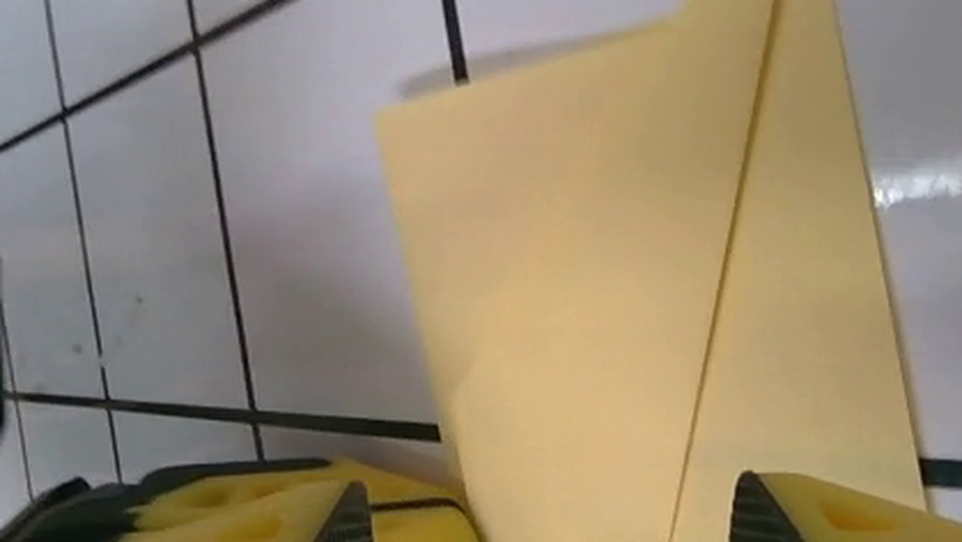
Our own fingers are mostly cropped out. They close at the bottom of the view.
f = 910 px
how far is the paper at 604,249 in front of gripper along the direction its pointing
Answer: 0.063 meters.
